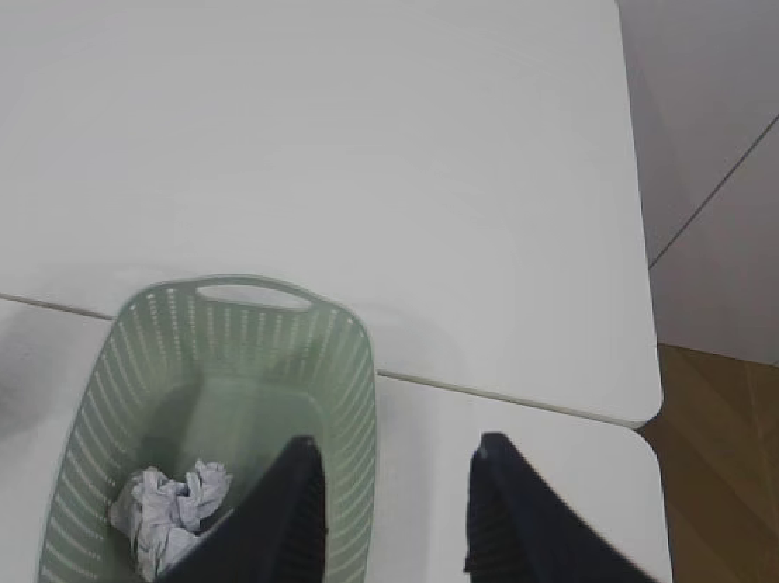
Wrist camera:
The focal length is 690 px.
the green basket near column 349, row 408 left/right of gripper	left
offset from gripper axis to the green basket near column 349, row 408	2 cm left; 17 cm down
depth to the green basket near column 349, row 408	44 cm
